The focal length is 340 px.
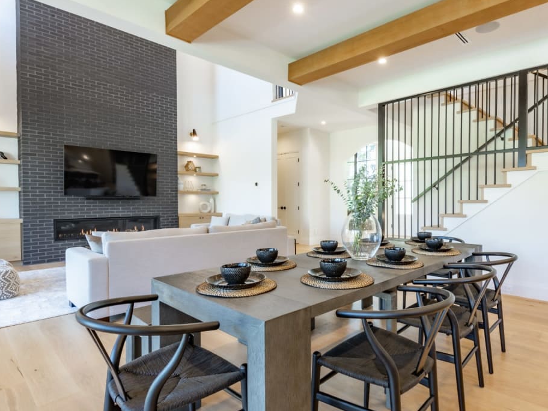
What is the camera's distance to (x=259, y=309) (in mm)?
1161

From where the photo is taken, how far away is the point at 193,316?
1.40 m

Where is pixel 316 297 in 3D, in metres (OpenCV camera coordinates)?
(0.17, 0.36, 1.29)

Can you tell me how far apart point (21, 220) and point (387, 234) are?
6.03m

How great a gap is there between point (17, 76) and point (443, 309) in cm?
722

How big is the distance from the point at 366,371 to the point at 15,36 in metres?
7.51

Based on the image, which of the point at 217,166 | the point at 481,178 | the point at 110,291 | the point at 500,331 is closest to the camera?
the point at 500,331

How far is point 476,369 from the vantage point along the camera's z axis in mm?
1939

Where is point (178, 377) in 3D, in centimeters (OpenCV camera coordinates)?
(-34, 62, 127)

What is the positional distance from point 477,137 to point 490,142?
0.29m

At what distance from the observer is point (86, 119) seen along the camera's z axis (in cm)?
650

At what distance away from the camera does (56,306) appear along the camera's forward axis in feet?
11.8

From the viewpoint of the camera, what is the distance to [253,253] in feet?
13.6

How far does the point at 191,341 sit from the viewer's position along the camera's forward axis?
1548 millimetres

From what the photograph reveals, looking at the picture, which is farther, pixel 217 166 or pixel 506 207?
pixel 217 166

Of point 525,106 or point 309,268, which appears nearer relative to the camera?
point 309,268

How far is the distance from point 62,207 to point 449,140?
22.2ft

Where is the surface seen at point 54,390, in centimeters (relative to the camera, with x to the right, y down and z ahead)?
(-120, 104, 205)

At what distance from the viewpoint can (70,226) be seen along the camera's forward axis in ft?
20.9

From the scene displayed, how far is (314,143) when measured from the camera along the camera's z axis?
752 centimetres

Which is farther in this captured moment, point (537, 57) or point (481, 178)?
point (481, 178)

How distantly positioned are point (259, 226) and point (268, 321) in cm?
315

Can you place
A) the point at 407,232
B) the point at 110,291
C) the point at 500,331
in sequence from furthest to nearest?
the point at 407,232 → the point at 110,291 → the point at 500,331
